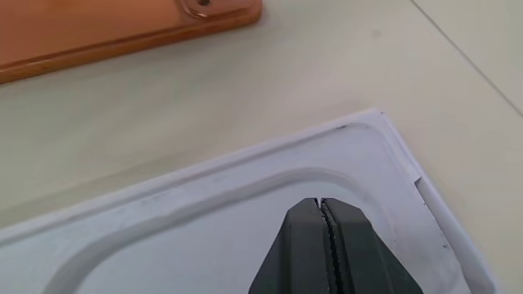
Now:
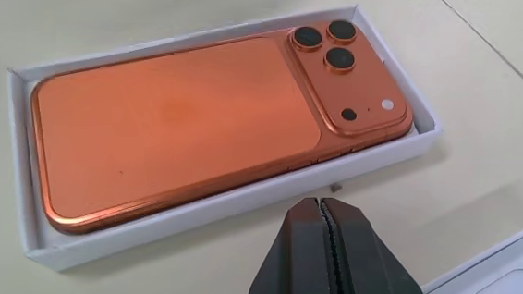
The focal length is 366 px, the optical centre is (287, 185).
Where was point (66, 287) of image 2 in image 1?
out of view
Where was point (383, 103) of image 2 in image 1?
moved
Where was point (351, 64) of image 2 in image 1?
moved
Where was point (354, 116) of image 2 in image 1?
moved
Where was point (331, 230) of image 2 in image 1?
on the gripper
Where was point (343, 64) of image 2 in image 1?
moved
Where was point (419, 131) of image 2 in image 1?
moved
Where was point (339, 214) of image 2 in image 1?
on the gripper
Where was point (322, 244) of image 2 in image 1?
on the gripper
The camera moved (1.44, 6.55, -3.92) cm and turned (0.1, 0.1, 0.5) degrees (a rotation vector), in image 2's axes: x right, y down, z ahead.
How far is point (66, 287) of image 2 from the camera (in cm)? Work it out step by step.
Same point in image 1: out of view, so can't triangulate
Depth by eye: about 14.7 cm
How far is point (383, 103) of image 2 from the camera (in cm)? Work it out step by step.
Same point in image 1: it moved, so can't triangulate
Depth by eye: about 18.0 cm
